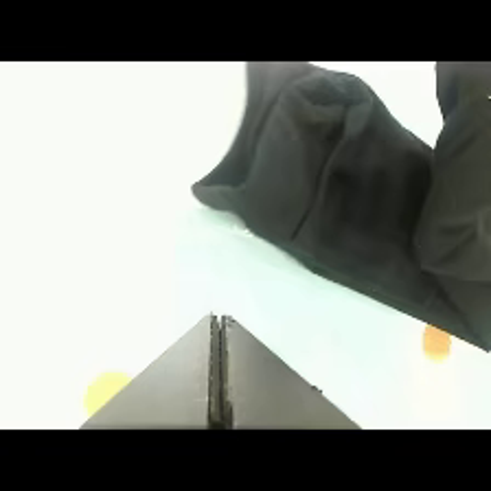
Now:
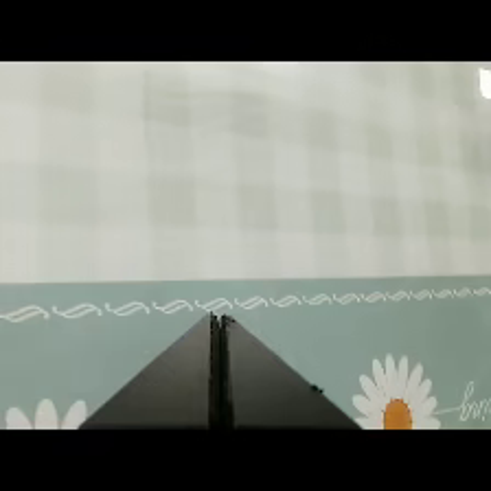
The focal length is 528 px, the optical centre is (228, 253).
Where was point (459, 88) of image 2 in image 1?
out of view
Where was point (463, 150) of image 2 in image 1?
out of view
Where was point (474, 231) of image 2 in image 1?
out of view
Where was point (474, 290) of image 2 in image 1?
out of view
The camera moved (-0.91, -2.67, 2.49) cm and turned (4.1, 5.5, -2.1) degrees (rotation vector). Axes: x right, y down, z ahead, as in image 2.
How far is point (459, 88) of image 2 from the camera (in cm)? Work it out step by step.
In image 1: out of view, so can't triangulate
Estimated depth ≈ 60.5 cm
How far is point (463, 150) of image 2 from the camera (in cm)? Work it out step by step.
In image 1: out of view, so can't triangulate
Estimated depth ≈ 59.2 cm
